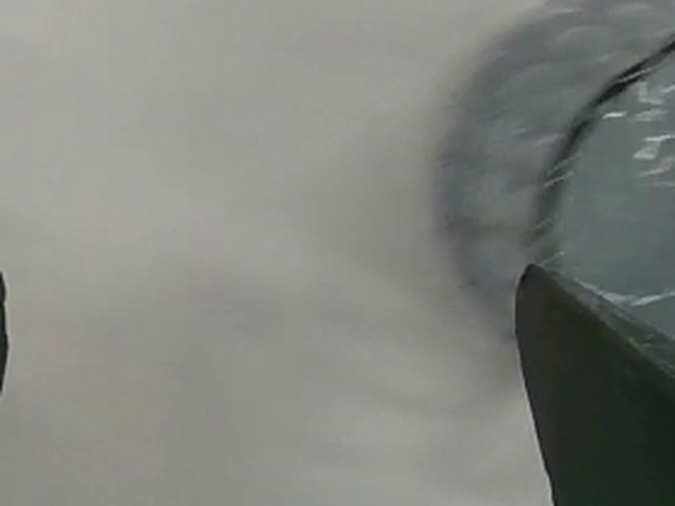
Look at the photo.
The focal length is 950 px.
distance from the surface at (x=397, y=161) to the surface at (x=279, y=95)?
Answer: 3.9cm.
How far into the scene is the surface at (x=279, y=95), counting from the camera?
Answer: 27.1cm.
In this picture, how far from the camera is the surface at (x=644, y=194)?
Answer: 26.9cm.
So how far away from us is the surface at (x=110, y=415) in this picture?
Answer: 29.4cm.
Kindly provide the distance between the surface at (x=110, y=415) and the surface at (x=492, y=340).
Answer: 11.9cm.
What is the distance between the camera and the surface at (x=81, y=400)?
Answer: 29.3cm.
